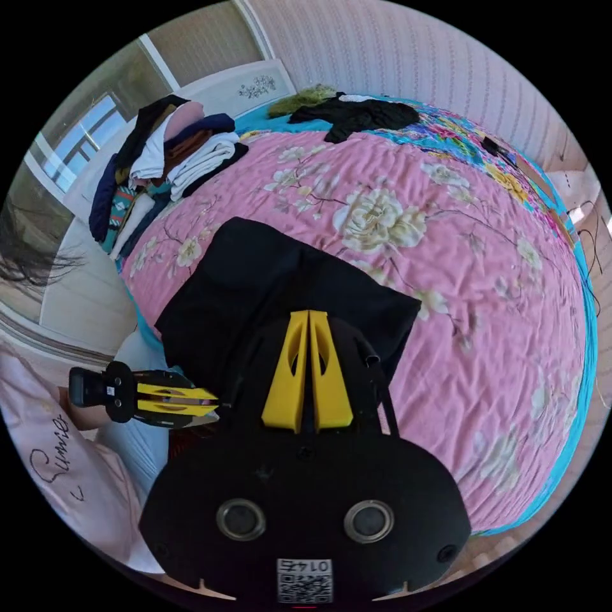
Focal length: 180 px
Which of the surface at (431, 369) and the surface at (347, 399) is at the greater distance from the camera?
the surface at (431, 369)

Which of the surface at (286, 216) and the surface at (389, 265) is at the front, depth-wise?
the surface at (389, 265)

What's the distance from my viewpoint to the surface at (225, 249)?
29.0 centimetres

The surface at (233, 168) vs the surface at (454, 243), which is nearer the lens?
the surface at (454, 243)

How much is the distance from the surface at (233, 168) to the surface at (347, 399)?
71.4 centimetres

